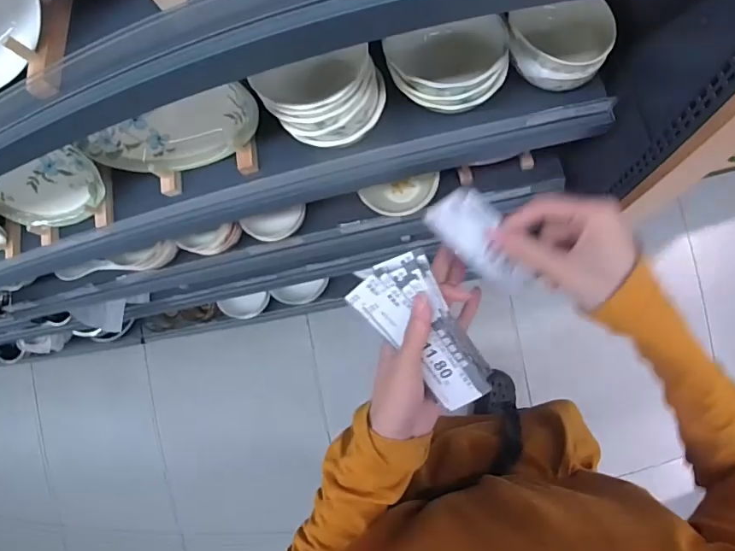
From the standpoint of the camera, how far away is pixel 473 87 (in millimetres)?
479

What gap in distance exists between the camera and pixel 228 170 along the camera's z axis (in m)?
0.599

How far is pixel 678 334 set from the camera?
319 millimetres

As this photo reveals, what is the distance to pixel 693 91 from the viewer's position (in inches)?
15.10

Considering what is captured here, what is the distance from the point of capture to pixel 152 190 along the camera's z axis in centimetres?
61.4

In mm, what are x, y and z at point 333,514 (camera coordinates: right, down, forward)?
(-28, 195, 396)

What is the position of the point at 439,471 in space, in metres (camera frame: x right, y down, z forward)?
(0.078, 0.217, 0.548)

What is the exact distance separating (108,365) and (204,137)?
1.364 metres

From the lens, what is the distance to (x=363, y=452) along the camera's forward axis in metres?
0.380

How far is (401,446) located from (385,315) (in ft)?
0.334

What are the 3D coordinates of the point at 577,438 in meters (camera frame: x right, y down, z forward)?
(0.255, 0.203, 0.585)

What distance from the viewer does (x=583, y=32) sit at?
1.613 feet

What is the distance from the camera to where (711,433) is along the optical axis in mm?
330

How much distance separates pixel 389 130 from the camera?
1.808 feet
